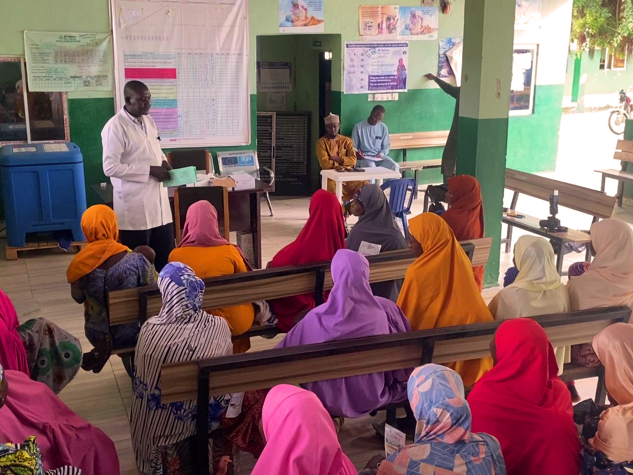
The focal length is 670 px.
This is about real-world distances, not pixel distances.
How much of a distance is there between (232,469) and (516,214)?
4378 mm

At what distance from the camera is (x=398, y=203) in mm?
6858

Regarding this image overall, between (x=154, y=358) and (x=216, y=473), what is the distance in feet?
1.74

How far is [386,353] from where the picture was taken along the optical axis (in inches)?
111

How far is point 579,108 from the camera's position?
19180 mm

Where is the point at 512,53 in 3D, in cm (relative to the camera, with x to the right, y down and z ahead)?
(157, -148, 546)

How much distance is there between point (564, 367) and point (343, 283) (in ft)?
4.54

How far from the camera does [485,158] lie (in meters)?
5.68

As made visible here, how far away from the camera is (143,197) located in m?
4.98

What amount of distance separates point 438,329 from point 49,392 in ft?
5.26

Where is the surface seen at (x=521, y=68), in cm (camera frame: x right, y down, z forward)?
(308, -255, 1023)

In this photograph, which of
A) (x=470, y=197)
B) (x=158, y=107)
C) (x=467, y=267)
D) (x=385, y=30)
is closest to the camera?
(x=467, y=267)

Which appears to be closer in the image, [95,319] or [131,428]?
[131,428]

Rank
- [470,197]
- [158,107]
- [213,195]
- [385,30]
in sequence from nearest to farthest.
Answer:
1. [470,197]
2. [213,195]
3. [158,107]
4. [385,30]

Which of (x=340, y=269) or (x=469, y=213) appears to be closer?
(x=340, y=269)

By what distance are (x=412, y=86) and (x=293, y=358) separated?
7550 mm

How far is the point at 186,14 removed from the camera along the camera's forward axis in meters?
7.62

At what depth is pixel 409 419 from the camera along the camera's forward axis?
344 centimetres

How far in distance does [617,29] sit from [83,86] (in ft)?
26.4

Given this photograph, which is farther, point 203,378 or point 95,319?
point 95,319

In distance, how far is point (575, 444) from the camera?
7.32ft

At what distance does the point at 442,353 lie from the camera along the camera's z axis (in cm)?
298

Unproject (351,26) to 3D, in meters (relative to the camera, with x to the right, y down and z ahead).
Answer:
(0.45, -2.76, 8.84)
